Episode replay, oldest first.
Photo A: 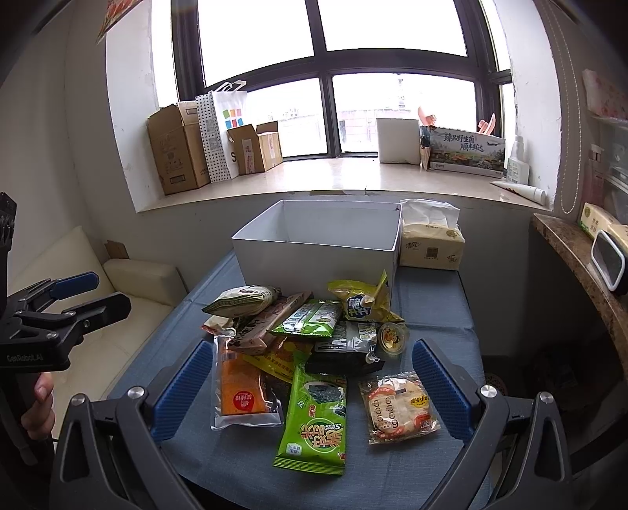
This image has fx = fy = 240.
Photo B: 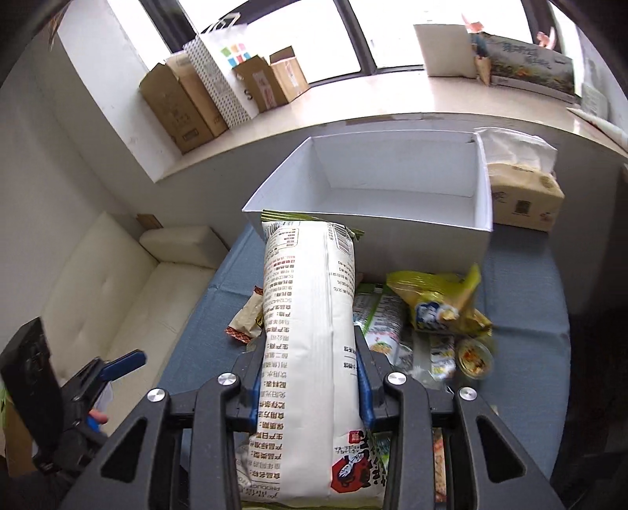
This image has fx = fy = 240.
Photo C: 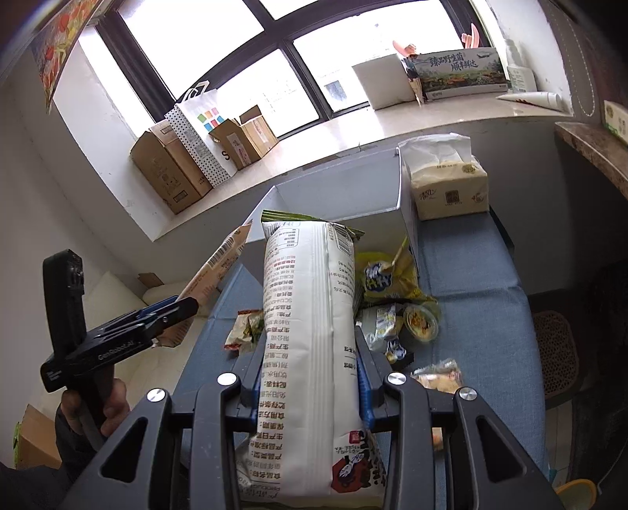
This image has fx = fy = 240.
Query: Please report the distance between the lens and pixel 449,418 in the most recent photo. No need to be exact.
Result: 0.06 meters
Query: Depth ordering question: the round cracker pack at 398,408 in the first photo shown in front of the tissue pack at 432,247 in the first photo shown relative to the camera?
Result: Yep
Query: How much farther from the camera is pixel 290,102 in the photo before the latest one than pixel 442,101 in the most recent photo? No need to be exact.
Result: 0.19 meters
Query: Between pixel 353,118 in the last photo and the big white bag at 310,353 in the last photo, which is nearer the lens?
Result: The big white bag at 310,353 in the last photo
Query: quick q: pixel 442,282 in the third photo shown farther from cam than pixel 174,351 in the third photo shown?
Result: Nope
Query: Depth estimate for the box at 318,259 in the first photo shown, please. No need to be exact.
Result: 0.39 meters
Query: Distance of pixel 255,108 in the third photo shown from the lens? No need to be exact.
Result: 0.89 meters
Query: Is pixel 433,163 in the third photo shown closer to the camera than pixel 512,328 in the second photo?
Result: Nope
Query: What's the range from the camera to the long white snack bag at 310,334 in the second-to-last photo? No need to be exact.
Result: 0.09 meters
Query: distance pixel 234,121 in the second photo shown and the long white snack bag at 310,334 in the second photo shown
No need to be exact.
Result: 0.88 meters
